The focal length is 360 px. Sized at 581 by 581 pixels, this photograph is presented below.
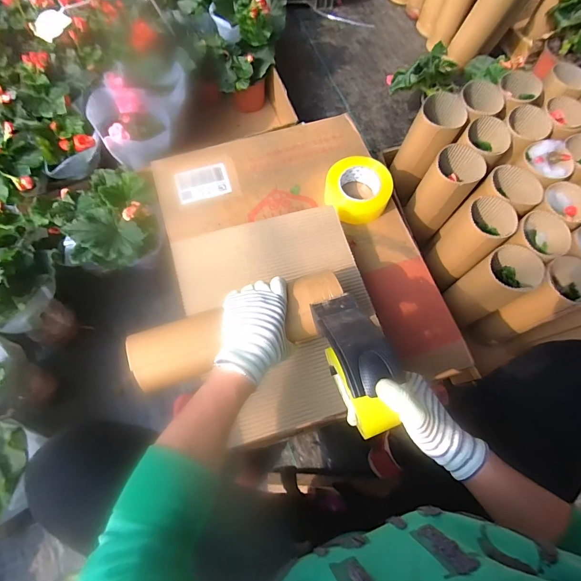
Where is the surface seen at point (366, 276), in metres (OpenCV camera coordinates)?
(0.151, -0.027, 0.724)

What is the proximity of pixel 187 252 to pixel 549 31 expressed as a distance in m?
1.394

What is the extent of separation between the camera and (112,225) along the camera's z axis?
795 mm

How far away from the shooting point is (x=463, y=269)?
0.766 metres

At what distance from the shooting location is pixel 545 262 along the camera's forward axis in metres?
0.667

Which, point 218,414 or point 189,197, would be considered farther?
point 189,197

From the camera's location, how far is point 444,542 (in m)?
0.264

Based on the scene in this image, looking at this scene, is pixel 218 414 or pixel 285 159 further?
pixel 285 159

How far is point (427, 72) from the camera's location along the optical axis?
1.002 m

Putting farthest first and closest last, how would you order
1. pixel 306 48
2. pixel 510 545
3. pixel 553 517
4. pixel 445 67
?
pixel 306 48 → pixel 445 67 → pixel 553 517 → pixel 510 545

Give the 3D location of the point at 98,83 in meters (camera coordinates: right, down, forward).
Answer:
(-0.478, -0.513, 0.905)

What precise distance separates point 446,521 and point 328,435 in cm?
56.7

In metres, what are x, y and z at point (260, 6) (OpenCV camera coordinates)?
(-0.077, -0.731, 0.945)

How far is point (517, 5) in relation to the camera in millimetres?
1085

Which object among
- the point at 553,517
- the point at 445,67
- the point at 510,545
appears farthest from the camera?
the point at 445,67

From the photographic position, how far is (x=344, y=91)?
1.251 m

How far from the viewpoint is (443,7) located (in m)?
1.223

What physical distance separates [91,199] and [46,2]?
0.624 metres

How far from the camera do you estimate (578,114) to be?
2.589 ft

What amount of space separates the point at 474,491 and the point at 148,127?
963 millimetres

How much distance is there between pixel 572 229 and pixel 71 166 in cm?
109.7

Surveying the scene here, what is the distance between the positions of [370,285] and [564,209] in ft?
1.429

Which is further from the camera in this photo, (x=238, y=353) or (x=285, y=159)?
(x=285, y=159)
